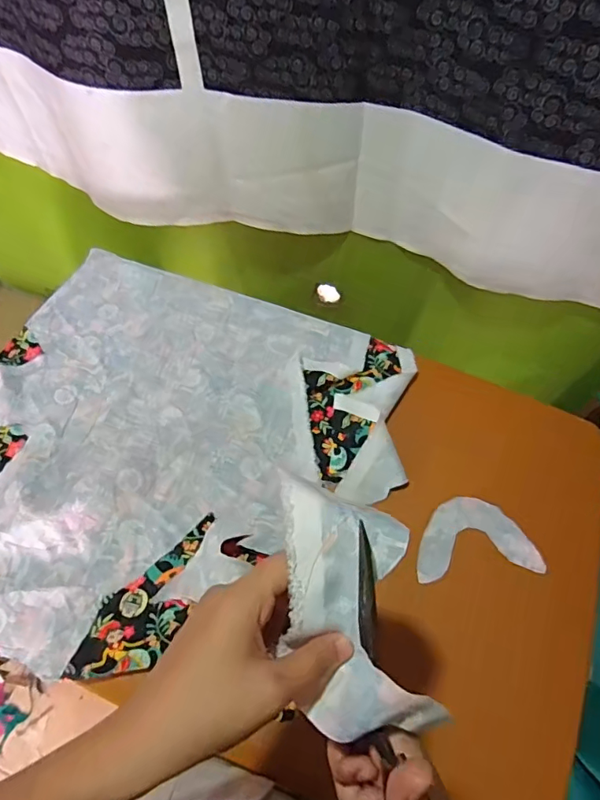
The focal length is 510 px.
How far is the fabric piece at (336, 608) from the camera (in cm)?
27.0
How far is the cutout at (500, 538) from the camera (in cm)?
56.1
